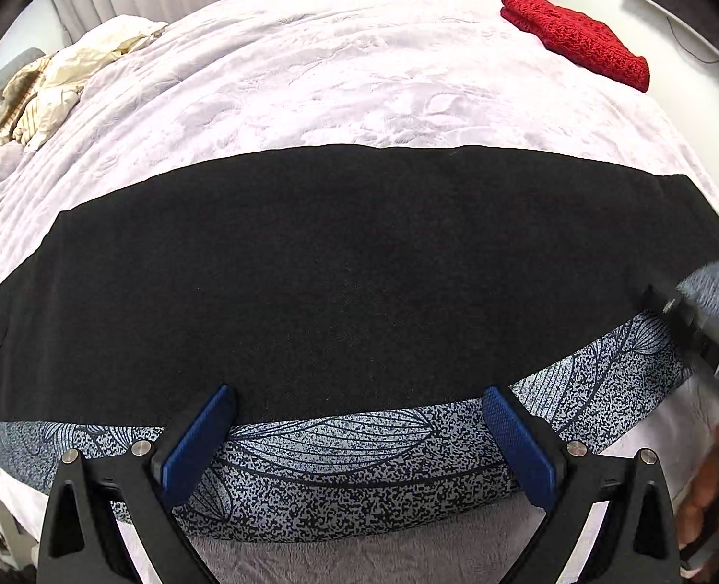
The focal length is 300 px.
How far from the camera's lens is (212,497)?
0.08 metres

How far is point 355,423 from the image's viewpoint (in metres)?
0.09

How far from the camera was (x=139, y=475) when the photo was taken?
4.6 centimetres

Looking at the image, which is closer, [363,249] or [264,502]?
[264,502]

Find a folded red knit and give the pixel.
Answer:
(581, 39)

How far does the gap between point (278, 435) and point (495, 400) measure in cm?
7.4

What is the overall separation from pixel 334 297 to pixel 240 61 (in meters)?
0.30

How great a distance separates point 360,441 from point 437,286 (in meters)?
0.06

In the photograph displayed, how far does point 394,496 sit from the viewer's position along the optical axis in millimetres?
81

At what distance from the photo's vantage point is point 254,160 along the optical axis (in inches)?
5.03

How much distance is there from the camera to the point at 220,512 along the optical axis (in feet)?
0.25

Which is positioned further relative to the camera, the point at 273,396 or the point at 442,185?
the point at 442,185

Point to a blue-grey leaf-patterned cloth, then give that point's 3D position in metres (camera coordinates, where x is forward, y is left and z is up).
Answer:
[355,475], at (0.085, 0.001, -0.061)

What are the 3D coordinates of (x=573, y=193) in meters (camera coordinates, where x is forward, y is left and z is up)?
(0.125, -0.118, 0.055)

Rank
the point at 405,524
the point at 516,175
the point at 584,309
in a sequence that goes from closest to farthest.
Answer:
the point at 405,524
the point at 584,309
the point at 516,175

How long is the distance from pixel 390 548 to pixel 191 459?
2.86 inches

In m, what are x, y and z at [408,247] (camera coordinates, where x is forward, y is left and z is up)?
(0.112, -0.019, 0.017)

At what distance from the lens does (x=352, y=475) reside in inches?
3.34

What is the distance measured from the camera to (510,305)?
0.10 meters

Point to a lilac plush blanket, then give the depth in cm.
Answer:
[355,78], 18.9 cm
